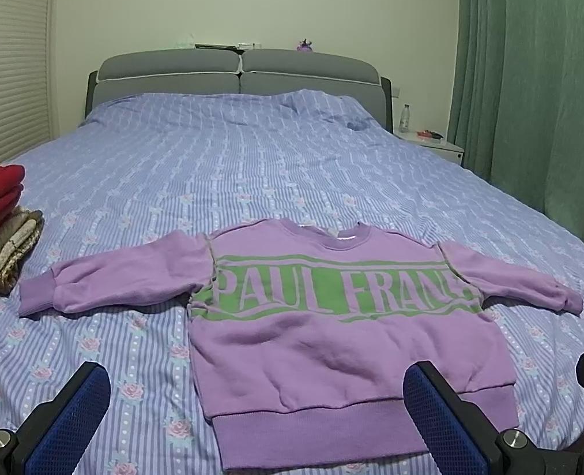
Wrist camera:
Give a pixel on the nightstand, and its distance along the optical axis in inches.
(434, 143), 91.1 inches

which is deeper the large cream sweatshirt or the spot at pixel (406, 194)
I can't answer that: there isn't a large cream sweatshirt in the photo.

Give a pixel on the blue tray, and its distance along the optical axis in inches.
I can't find the blue tray in this picture.

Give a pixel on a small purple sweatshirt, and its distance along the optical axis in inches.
(336, 333), 13.9 inches

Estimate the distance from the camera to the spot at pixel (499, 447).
~2.5 inches

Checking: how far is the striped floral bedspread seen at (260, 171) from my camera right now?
~30.5 inches

